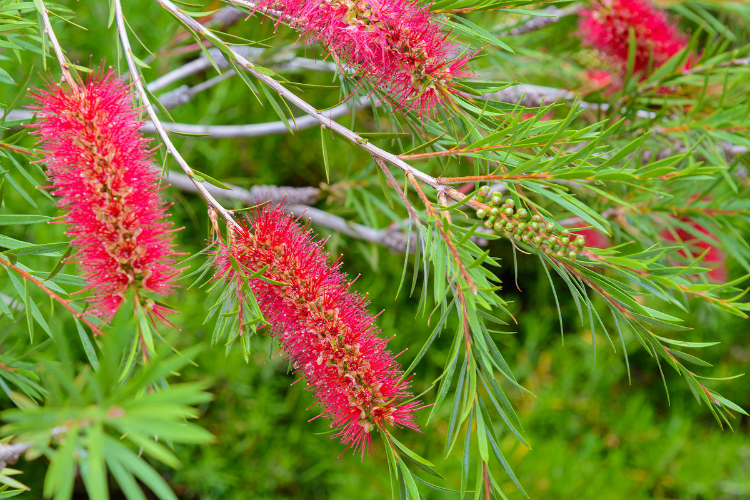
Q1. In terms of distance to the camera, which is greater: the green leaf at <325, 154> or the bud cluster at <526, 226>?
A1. In terms of distance to the camera, between the green leaf at <325, 154> and the bud cluster at <526, 226> the larger belongs to the green leaf.

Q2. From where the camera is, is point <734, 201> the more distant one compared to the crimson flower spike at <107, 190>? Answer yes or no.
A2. yes

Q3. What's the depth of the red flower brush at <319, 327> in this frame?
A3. Seen from the camera, the red flower brush at <319, 327> lies at a depth of 0.262 meters.

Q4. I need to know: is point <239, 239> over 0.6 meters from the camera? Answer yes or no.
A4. no

